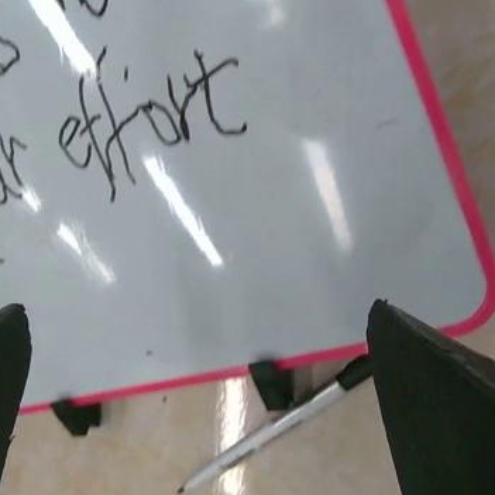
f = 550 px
Along the tool axis, the marker near (358, 370) sits beyond the tool tip by 0.050 meters.
From the fingertips, the distance to the board near (141, 119) comes to 0.136 meters.
Measured sideways from the fingers, the position of the marker near (358, 370) is 0.077 meters right.
